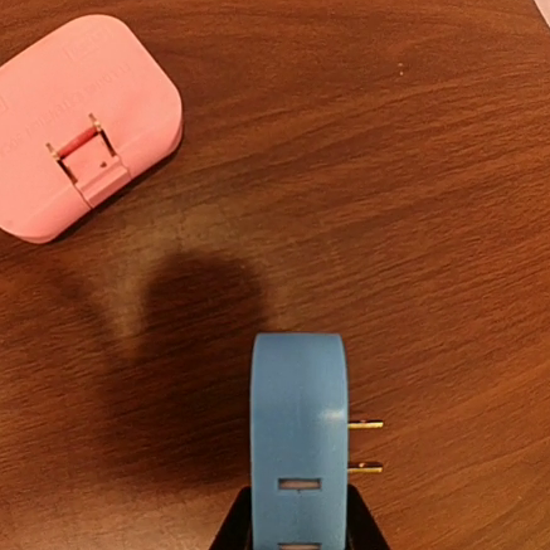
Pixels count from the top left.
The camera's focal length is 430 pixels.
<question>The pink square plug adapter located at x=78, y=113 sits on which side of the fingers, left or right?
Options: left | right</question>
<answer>left</answer>
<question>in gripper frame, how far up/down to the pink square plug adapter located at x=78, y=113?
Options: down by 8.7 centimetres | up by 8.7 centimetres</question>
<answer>up by 8.7 centimetres</answer>
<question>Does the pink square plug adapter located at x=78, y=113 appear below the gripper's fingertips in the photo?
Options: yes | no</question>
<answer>no</answer>
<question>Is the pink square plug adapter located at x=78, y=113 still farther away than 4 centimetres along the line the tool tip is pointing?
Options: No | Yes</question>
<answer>Yes</answer>
